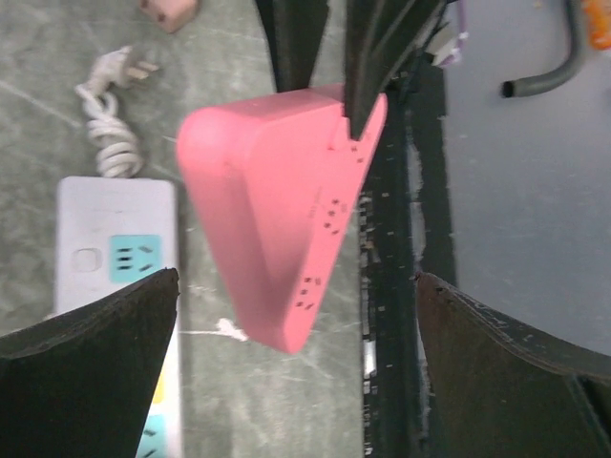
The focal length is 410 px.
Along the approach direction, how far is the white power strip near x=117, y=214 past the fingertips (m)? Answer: Still 0.115 metres.
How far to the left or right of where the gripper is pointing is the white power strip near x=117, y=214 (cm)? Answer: 13.5 centimetres left, more or less.
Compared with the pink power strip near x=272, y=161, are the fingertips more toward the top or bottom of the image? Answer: The fingertips are closer to the bottom edge than the pink power strip near x=272, y=161.
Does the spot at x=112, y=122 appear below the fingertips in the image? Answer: No.
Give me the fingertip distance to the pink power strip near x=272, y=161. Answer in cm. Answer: It measures 4.3 centimetres.
